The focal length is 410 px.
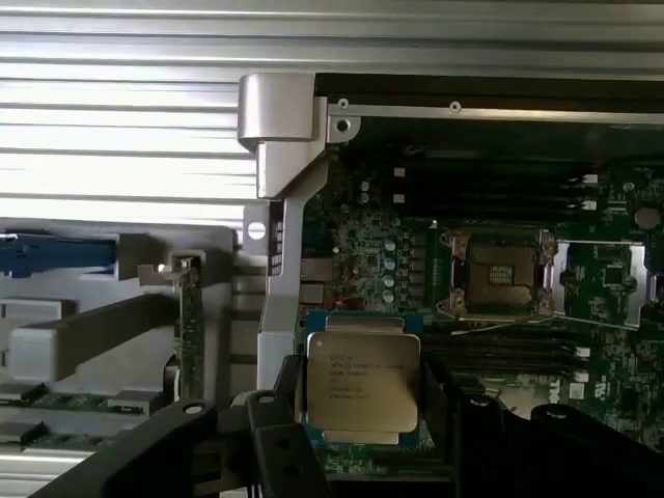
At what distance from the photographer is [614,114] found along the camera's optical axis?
0.179m

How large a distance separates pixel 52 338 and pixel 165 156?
19.2cm

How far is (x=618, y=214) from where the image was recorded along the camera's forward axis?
0.328 m

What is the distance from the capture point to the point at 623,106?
0.587ft

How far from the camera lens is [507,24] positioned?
0.342 metres

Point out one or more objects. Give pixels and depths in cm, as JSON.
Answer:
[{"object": "chip", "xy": [363, 386], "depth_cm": 13.6}]

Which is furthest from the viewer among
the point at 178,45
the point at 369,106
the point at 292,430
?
the point at 178,45

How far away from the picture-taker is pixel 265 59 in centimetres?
34.9

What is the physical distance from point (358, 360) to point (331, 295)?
20.2 cm

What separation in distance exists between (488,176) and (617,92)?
0.495 feet

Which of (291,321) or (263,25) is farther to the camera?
(263,25)

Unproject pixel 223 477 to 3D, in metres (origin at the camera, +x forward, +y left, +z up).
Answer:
(0.096, 0.025, -0.053)

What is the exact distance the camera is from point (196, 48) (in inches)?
13.87

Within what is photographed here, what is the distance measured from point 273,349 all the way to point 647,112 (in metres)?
0.198

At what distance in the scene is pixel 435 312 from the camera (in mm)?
336

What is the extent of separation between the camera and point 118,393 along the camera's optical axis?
1.153 ft

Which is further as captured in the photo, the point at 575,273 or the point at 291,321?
the point at 575,273

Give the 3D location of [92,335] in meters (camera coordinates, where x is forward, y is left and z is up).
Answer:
(0.254, 0.150, -0.051)
